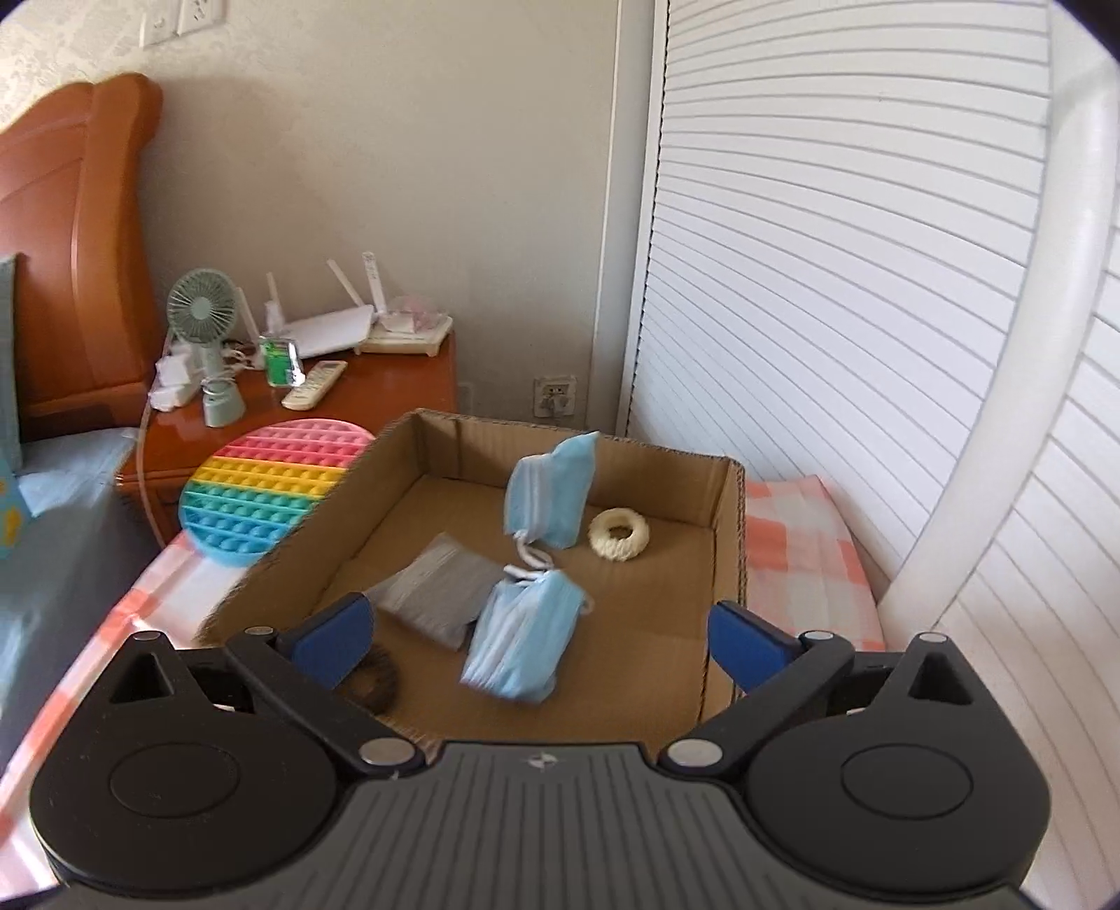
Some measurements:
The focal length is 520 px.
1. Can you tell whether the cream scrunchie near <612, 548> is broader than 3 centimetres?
Yes.
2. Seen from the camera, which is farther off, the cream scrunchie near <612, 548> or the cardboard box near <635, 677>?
cream scrunchie
